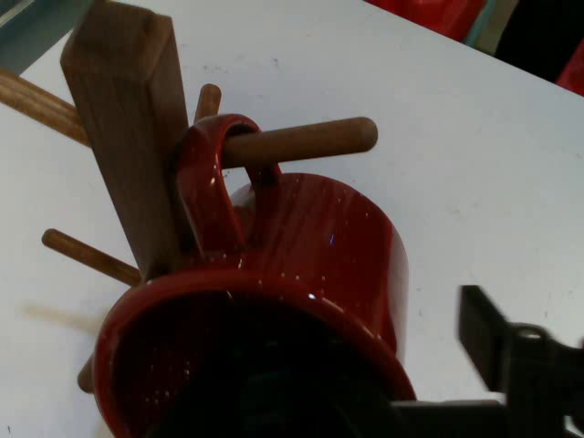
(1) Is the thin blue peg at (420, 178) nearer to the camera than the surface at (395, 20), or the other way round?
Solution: I can't answer that: there isn't a thin blue peg in the photo.
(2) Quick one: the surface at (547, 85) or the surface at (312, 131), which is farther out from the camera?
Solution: The surface at (547, 85).
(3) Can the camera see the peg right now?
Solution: Yep.
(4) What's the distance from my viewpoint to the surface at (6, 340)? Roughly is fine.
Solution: About 41 cm.
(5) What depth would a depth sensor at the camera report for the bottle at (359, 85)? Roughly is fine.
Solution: I don't see a bottle.
